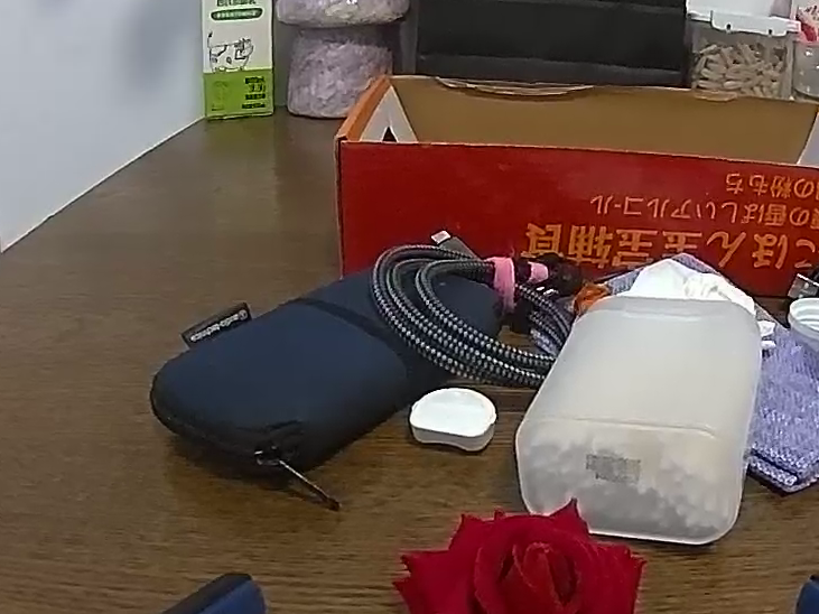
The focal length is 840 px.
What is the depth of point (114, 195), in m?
0.539
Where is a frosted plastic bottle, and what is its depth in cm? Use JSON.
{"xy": [641, 420], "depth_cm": 22.4}
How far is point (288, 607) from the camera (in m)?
0.212
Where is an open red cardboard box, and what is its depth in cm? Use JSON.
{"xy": [652, 196], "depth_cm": 37.4}
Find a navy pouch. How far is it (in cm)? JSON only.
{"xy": [282, 375], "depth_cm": 26.7}
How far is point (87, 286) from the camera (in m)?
0.396
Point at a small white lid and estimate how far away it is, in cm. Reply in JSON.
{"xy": [453, 420], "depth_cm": 28.1}
